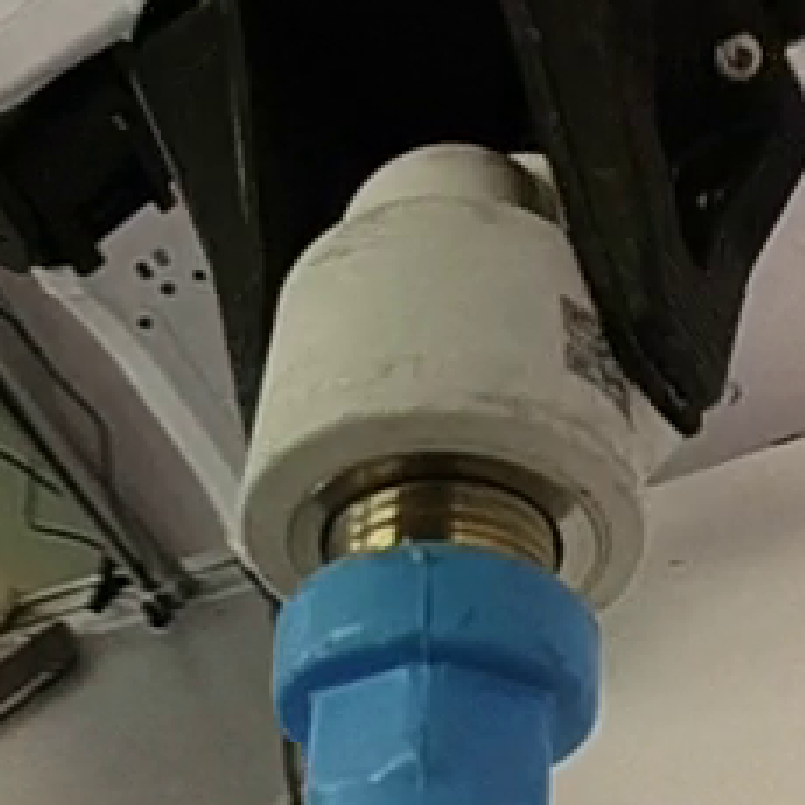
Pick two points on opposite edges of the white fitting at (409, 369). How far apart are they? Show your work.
True size ~ 3.3 cm
Opposite edges: (269, 365), (626, 377)
Size in the image = sqrt((626 - 269)**2 + (377 - 365)**2) = 357 px
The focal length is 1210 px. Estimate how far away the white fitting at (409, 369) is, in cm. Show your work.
Depth = focal length * true size / size in the image = 1210 * 3.3 / 357 = 11.2 cm
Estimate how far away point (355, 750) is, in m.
0.09
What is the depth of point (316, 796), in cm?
8.6
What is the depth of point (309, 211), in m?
0.17
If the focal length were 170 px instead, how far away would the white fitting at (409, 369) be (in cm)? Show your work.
Depth = focal length * true size / size in the image = 170 * 3.3 / 357 = 1.6 cm
